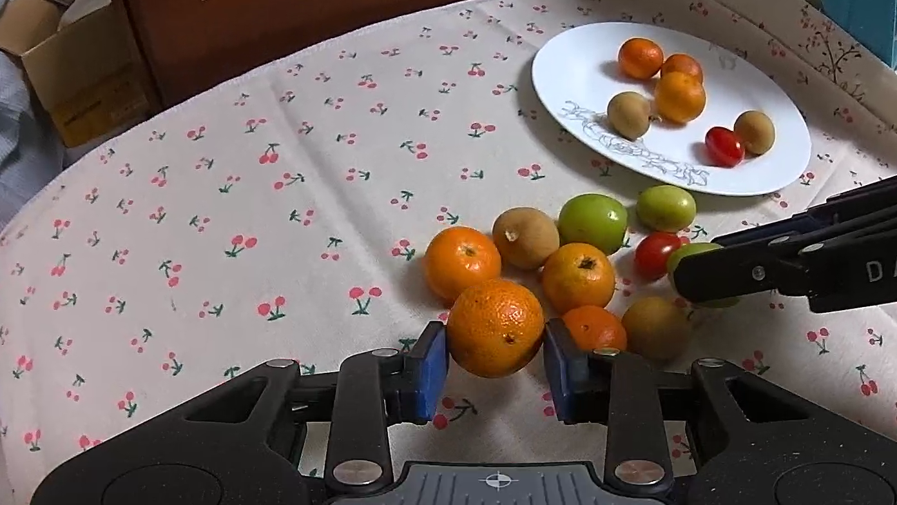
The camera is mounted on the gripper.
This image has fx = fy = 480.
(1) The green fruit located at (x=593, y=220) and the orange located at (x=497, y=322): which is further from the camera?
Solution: green fruit
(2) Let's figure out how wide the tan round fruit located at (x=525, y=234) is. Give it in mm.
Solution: 28
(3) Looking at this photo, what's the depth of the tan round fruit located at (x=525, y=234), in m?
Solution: 0.209
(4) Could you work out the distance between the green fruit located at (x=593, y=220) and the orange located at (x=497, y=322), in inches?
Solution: 3.5
